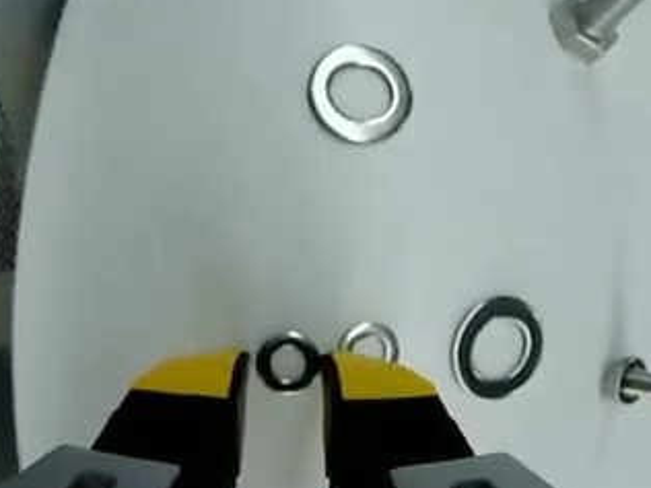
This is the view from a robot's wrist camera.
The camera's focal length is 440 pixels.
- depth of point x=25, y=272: 12.3 centimeters
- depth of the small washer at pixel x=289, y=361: 13.1 centimeters
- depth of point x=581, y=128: 15.4 centimeters
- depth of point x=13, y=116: 13.2 centimeters
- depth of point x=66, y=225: 12.7 centimeters
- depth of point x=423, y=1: 15.1 centimeters
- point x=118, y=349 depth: 12.6 centimeters
